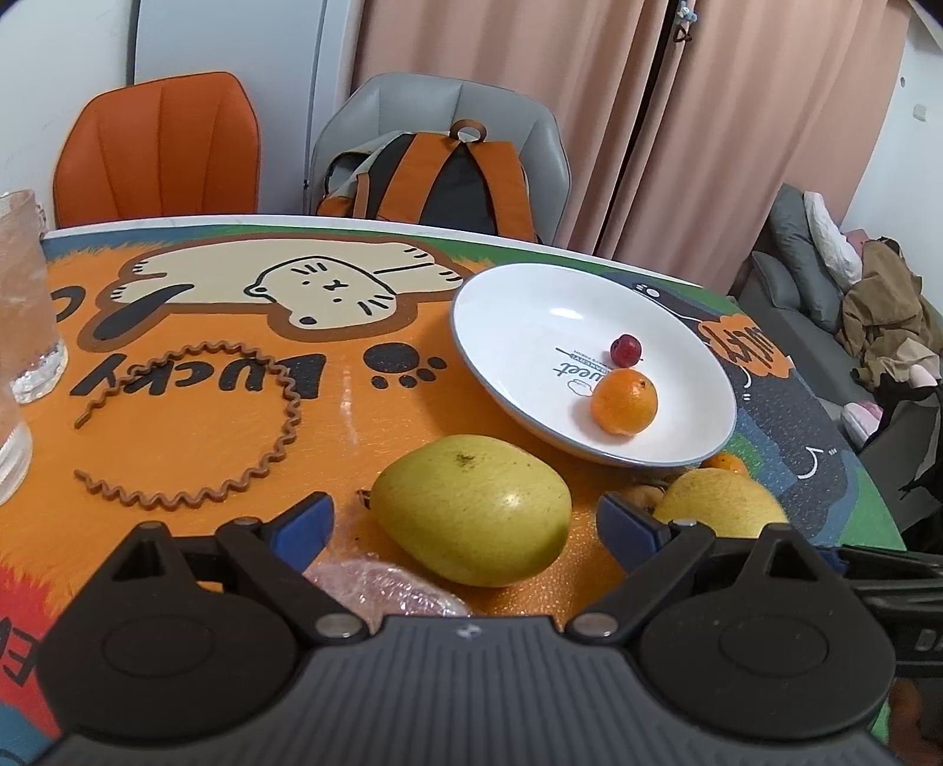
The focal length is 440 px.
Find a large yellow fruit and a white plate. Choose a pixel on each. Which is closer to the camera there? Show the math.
Large yellow fruit: pixel (476, 509), depth: about 15.6 cm
White plate: pixel (535, 330), depth: about 32.4 cm
Comparison: 15.6 < 32.4
Closer: large yellow fruit
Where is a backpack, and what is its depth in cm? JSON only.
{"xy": [430, 179], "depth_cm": 64.6}
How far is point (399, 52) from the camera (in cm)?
107.1
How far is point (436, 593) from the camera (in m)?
0.16
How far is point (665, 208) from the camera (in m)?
1.50
